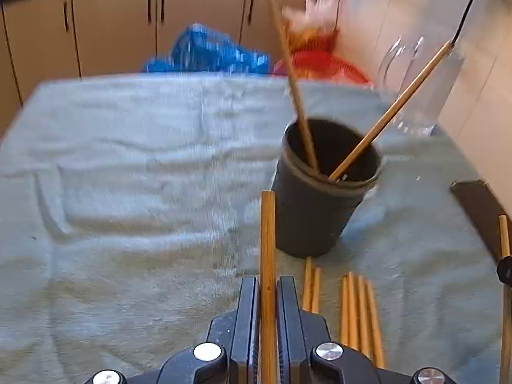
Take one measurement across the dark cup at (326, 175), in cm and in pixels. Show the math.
Physical size ≈ 12.1 cm
Edge pixels: (308, 255), (339, 122)
Size in pixels = √((339 − 308)² + (255 − 122)²) = 137 px
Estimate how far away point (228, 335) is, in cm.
8.9
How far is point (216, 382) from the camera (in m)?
0.073
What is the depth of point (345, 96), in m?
0.539
